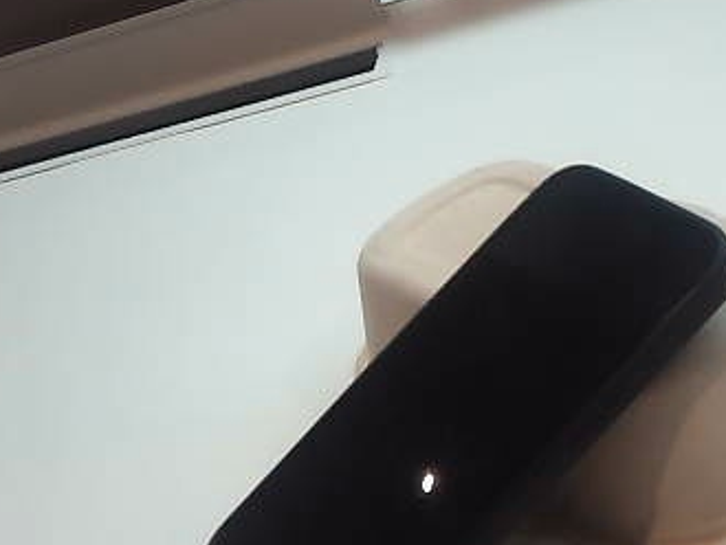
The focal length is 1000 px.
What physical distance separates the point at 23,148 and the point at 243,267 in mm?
357

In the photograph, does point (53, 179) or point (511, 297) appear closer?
point (511, 297)

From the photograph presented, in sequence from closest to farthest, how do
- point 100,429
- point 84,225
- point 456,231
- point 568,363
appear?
point 568,363, point 456,231, point 100,429, point 84,225

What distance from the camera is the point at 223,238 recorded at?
20.73 inches

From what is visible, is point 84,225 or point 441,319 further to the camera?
point 84,225

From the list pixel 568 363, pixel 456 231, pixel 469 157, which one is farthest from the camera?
pixel 469 157

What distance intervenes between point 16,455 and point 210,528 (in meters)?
0.119

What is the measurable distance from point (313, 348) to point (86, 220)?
0.828 feet

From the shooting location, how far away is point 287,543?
0.264 metres

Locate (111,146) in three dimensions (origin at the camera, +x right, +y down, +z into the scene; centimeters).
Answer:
(-17.1, -8.6, 71.3)

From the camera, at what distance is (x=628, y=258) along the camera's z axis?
0.253 meters

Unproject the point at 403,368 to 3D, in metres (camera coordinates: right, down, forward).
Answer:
(0.011, 0.026, 0.274)

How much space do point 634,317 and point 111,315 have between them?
315mm

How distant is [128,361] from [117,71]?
0.387 metres

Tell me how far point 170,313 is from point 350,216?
9.8 centimetres

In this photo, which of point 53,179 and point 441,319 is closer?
point 441,319

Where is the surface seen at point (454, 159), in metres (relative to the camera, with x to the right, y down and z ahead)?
(0.047, -0.058, 0.515)

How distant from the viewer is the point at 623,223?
261 millimetres

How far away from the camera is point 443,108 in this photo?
578mm

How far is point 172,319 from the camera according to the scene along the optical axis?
1.540 ft

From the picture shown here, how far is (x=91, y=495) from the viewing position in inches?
14.81

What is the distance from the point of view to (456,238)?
0.333 meters

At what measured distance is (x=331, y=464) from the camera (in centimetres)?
27.0
